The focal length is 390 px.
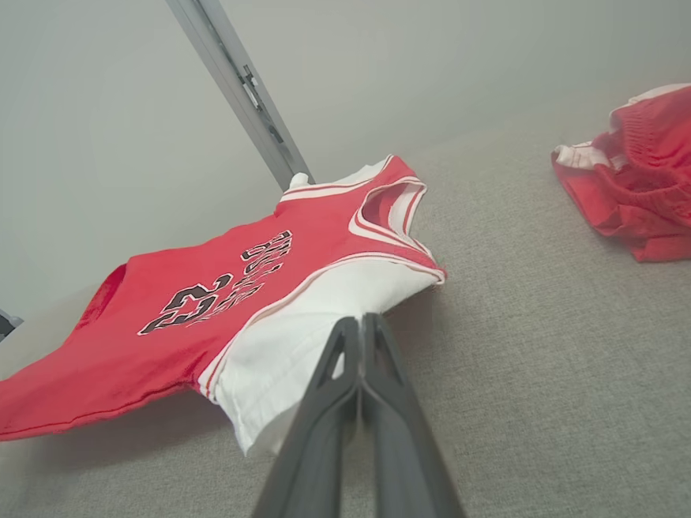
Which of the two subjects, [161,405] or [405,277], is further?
[161,405]

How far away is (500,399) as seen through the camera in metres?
0.200

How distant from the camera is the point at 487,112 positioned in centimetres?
72.3

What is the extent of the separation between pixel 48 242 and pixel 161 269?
0.704m

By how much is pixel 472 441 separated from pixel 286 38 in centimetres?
69.9

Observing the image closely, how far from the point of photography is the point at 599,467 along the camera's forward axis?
159 mm

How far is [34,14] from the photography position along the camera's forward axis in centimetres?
68.2

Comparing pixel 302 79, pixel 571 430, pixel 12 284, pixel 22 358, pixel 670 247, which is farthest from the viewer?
pixel 12 284

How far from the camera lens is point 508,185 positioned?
344 millimetres

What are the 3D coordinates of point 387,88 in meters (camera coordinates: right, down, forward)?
(0.074, -0.303, 0.715)

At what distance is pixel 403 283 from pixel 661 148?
0.711 ft

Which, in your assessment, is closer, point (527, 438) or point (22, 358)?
point (527, 438)

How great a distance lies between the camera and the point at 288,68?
0.712 m

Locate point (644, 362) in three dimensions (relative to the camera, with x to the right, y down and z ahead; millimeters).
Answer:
(150, 51, 184)

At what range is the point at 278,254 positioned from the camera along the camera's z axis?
37.8 cm

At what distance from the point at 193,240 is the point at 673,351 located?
914 millimetres

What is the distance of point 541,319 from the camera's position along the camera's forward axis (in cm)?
22.5

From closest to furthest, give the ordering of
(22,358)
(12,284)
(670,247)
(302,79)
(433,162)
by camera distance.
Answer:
(670,247) < (433,162) < (22,358) < (302,79) < (12,284)

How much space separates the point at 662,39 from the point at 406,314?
0.716 metres

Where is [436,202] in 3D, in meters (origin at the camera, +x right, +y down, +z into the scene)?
(0.085, -0.053, 0.367)

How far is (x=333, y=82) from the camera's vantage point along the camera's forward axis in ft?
2.359

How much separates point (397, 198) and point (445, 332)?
0.175 meters

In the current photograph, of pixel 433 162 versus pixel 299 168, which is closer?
pixel 433 162
